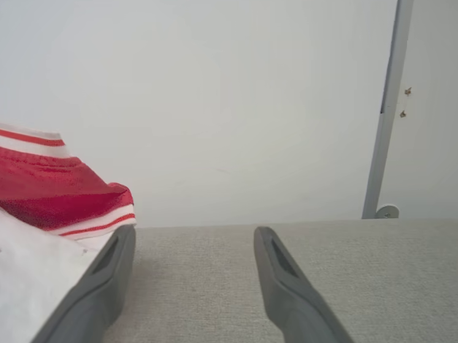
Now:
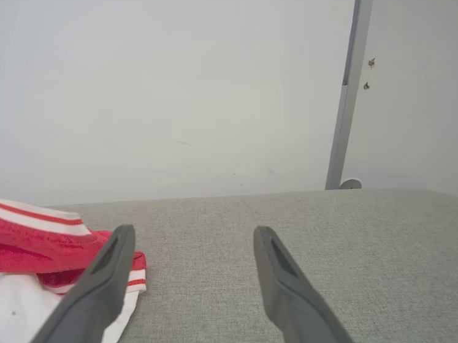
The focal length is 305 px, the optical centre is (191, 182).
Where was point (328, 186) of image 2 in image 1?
[365, 216]
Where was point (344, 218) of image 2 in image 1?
[388, 254]
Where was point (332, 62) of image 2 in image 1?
[368, 93]
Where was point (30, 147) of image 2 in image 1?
hidden
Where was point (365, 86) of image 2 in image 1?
[402, 114]
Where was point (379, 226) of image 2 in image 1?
[425, 262]
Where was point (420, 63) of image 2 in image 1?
out of view
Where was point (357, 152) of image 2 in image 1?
[394, 180]
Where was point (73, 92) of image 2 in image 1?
[116, 123]
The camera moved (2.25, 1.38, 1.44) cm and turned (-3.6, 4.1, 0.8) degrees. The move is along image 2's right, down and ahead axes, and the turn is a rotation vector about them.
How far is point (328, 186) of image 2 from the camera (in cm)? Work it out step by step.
Same point in image 1: (365, 216)
Lens distortion: small
Without the rotation = (365, 216) rotated by (3.6, -4.1, -0.8) degrees = (337, 194)
Disparity in x = 337 - 328 = 9 px, too small to triangulate
Depth ≈ 57.6 cm
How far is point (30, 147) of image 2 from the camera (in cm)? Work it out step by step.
Same point in image 1: hidden, so can't triangulate
Depth ≈ 51.8 cm
